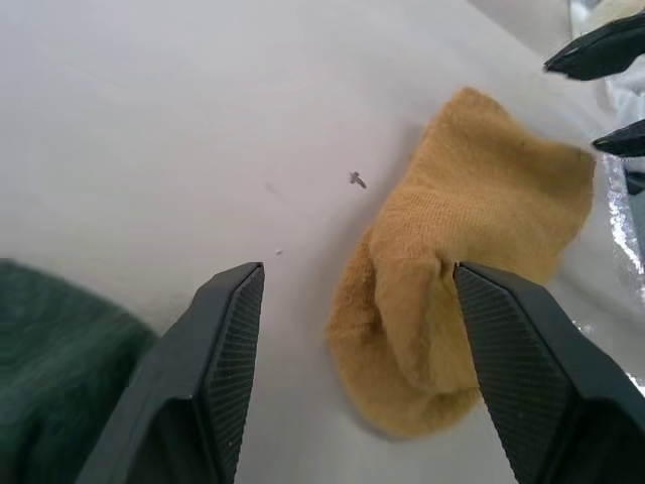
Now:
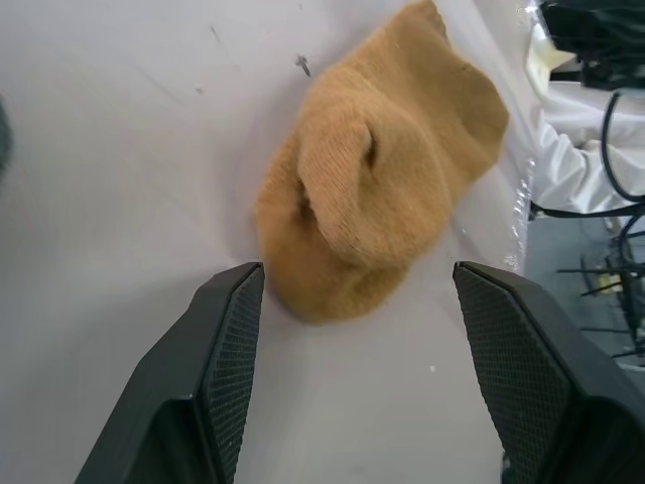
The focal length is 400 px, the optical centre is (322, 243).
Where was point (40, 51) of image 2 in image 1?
[168, 270]
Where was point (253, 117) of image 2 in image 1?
[330, 249]
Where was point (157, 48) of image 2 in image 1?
[243, 226]
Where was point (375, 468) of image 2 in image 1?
out of view
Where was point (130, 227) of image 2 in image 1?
[262, 387]
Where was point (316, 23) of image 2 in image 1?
[357, 133]
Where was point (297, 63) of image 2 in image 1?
[352, 180]
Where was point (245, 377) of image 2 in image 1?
on the gripper
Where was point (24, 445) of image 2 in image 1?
out of view
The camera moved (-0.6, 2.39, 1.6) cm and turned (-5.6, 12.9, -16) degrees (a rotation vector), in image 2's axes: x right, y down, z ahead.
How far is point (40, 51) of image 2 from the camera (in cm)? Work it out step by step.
In image 1: (168, 270)
Lens distortion: small
With the camera's turn undone = (168, 270) rotated by (5.6, -12.9, 16) degrees = (57, 169)
Parallax in y = 169 - 51 = 118 px
Pixels from centre = 169 - 243 = -74 px
Depth = (focal length * move down - pixels from centre * move ahead) / parallax = (400 * 2.39 - (-74) * 1.6) / 118 = (956 - (-118.4)) / 118 = 1074.4 / 118 = 9.1 cm
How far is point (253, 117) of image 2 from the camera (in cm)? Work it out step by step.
In image 1: (330, 249)
Lens distortion: small
With the camera's turn undone = (330, 249) rotated by (5.6, -12.9, 16) degrees = (243, 199)
Parallax in y = 199 - 117 = 82 px
Pixels from centre = 199 - 243 = -44 px
Depth = (focal length * move down - pixels from centre * move ahead) / parallax = (400 * 2.39 - (-44) * 1.6) / 82 = (956 - (-70.4)) / 82 = 1026.4 / 82 = 12.5 cm
